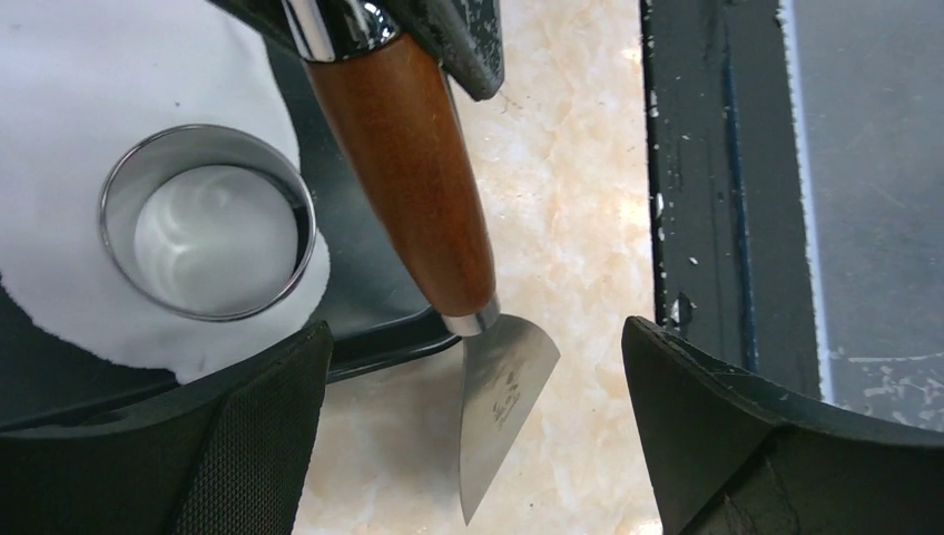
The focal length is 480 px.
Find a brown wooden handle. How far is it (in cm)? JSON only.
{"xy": [382, 91], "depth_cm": 8.5}
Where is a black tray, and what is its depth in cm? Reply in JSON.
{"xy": [60, 385], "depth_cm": 17.7}
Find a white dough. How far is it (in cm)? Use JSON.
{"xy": [123, 69], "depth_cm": 19.3}
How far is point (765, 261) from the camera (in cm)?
30.1
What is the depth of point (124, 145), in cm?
19.2
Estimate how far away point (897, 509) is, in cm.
5.4
